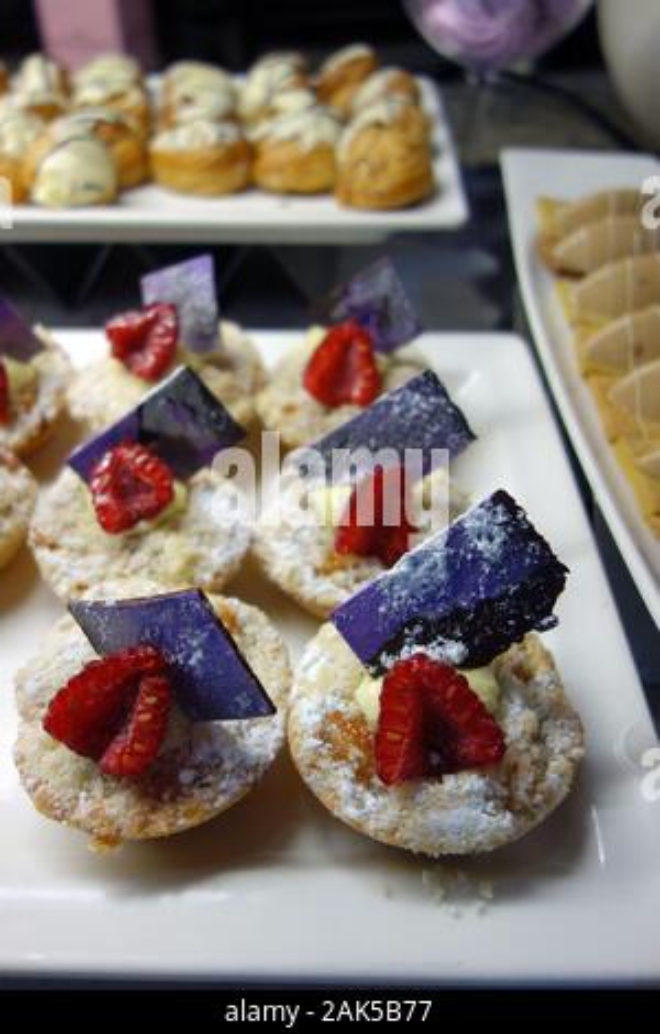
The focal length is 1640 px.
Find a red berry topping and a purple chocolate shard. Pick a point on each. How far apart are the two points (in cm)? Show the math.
Red berry topping: pixel (115, 711), depth ≈ 32.1 cm
Purple chocolate shard: pixel (458, 592), depth ≈ 32.6 cm
Offset across the image ≈ 7.1 cm
Depth offset = 32.6 − 32.1 = 0.5 cm
Total distance = √(offset across the image² + depth offset²) = √(7.1² + 0.5²) = 7.1 cm
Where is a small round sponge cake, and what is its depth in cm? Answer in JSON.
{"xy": [436, 799], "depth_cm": 31.9}
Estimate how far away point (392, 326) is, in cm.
43.2
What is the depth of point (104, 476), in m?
0.377
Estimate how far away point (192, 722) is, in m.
0.332
